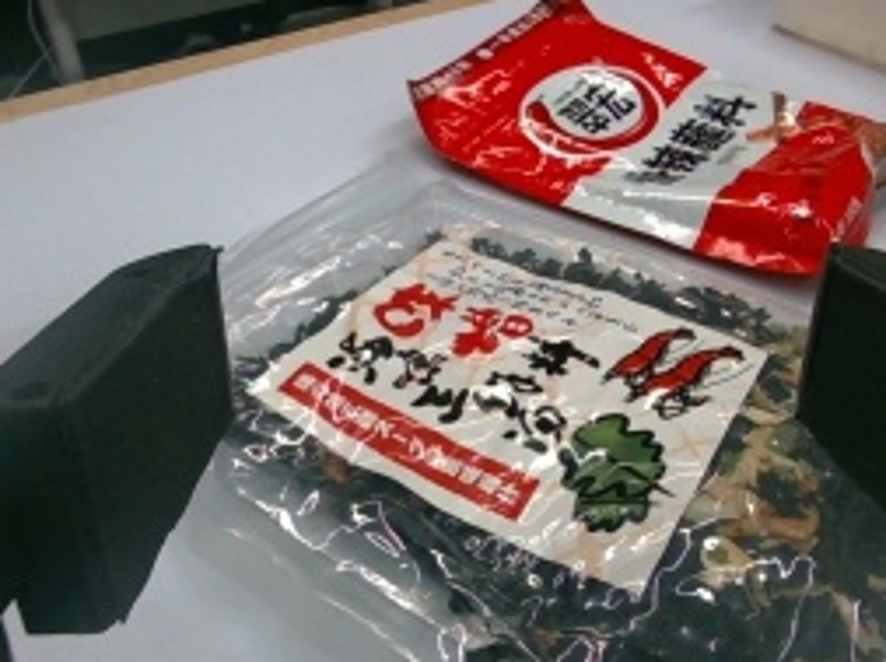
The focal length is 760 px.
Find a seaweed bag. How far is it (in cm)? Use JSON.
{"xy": [516, 446], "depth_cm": 19.9}
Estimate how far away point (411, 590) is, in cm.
17.4
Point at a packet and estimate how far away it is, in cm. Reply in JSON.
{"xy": [597, 120], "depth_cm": 37.1}
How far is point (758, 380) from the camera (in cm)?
21.7
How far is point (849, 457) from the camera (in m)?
0.096
